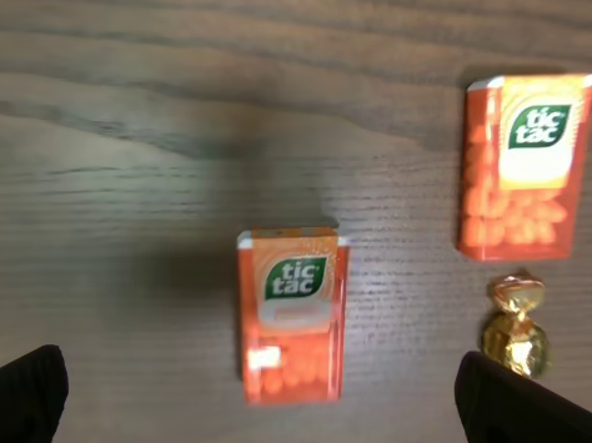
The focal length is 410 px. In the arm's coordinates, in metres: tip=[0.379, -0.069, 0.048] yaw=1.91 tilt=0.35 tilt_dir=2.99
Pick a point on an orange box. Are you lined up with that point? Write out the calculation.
Orange box: at (290, 316)
Spot straight below the gripper: (240, 310)
Offset right in the image ≈ 0.017 m
Offset up in the image ≈ -0.003 m
Image right, in the arm's axes = (cos(yaw), sin(yaw)) = (cos(1.91), sin(1.91)) = (-0.333, 0.943)
Image up, in the arm's axes = (-sin(yaw), cos(yaw)) = (-0.943, -0.333)
Move = offset right × image right + offset up × image up = 0.017 × (-0.333, 0.943) + (-0.003) × (-0.943, -0.333) = (-0.003, 0.017) m
New position = tip + move = (0.379, -0.069) + (-0.003, 0.017) = (0.376, -0.052) m
Distance to move = √((-0.003)² + 0.017²) = 0.017 m
Lined up (within 0.02 m)? 0.017 < 0.02, so yes
